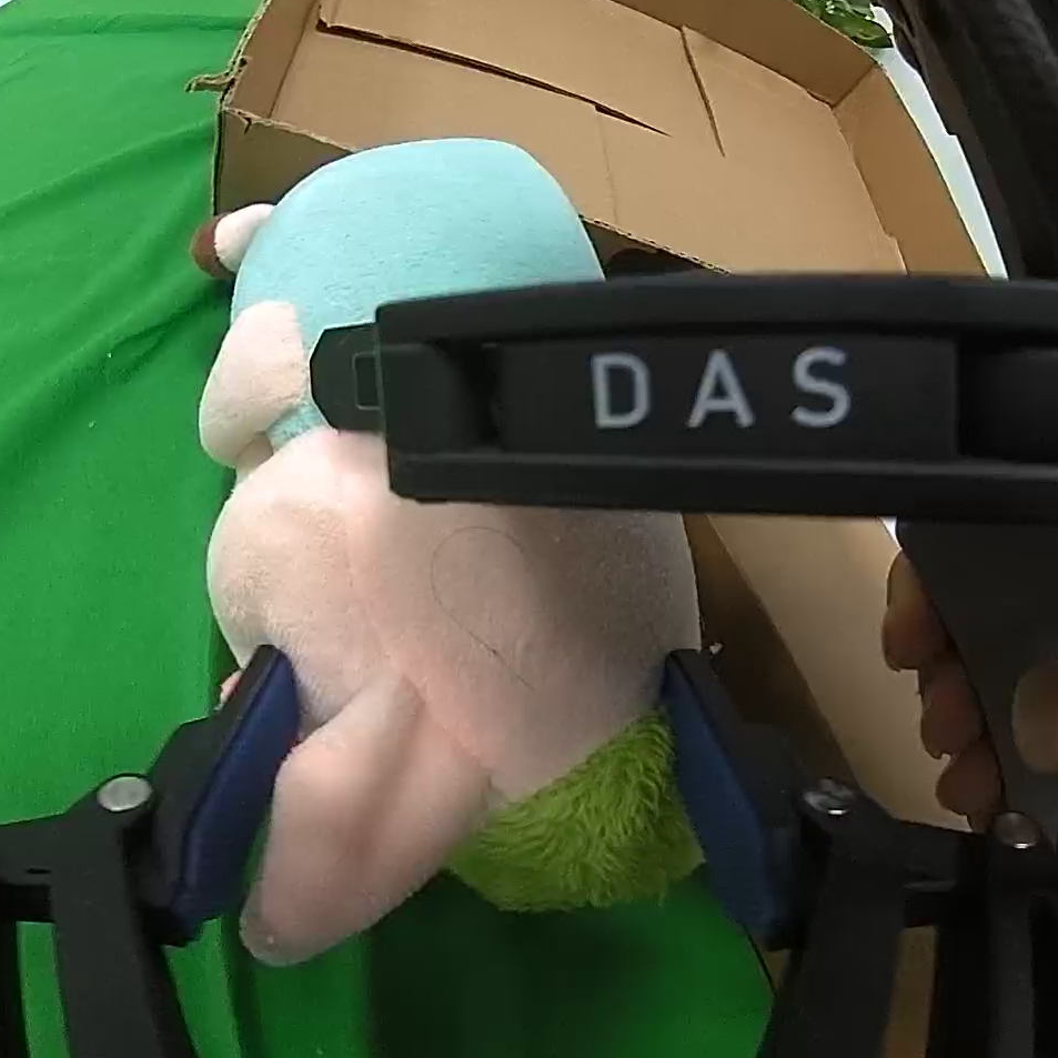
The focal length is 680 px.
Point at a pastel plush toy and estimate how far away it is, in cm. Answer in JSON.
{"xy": [472, 653], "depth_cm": 10.2}
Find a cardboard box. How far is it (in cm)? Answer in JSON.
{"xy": [701, 117], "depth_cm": 36.3}
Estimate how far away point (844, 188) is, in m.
0.41
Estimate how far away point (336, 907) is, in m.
0.09
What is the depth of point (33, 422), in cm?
17.6
